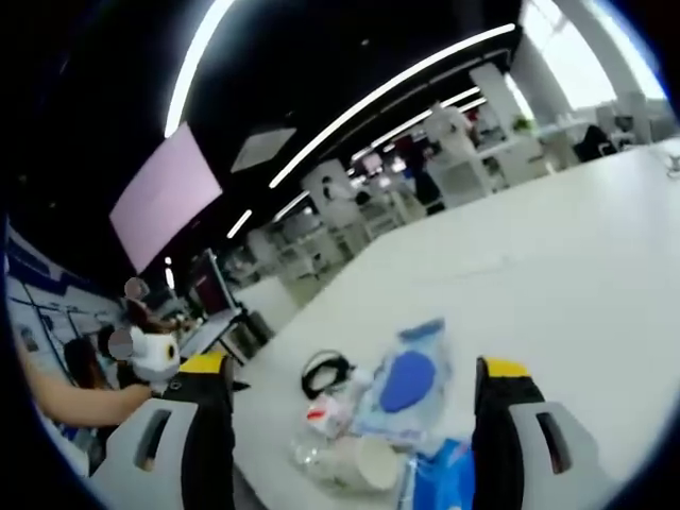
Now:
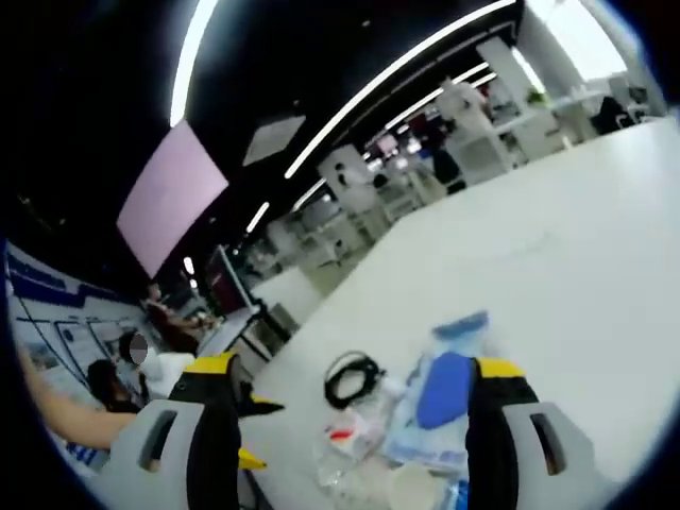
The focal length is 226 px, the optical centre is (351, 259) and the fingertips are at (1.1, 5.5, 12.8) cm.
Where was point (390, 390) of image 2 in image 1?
[359, 381]
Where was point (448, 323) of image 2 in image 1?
[411, 328]
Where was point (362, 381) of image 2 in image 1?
[335, 376]
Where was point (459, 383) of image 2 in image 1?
[419, 376]
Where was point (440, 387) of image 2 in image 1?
[402, 379]
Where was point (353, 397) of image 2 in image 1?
[326, 388]
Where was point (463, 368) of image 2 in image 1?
[424, 364]
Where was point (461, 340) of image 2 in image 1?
[420, 342]
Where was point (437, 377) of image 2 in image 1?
[399, 372]
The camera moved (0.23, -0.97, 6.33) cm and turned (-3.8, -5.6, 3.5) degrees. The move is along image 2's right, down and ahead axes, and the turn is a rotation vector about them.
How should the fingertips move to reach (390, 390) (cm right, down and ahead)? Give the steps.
In image 1: (359, 381)
Lens distortion: too large to triangulate
Depth by eye ≈ 26.7 cm
Right of the camera ≈ 5.3 cm
Down from the camera ≈ 17.8 cm
Offset = (right, down, depth) − fingertips = (5.3, 17.8, 26.7) − (1.1, 5.5, 12.8) = (4.2, 12.3, 13.9) cm
If I closed now, would that point be between the fingertips? no
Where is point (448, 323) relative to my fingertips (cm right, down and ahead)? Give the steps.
In image 1: (411, 328)
Lens distortion: too large to triangulate
Depth by eye ≈ 31.1 cm
Right of the camera ≈ 14.8 cm
Down from the camera ≈ 9.7 cm
Offset = (right, down, depth) − fingertips = (14.8, 9.7, 31.1) − (1.1, 5.5, 12.8) = (13.7, 4.2, 18.3) cm
If I closed now, would that point be between the fingertips? no
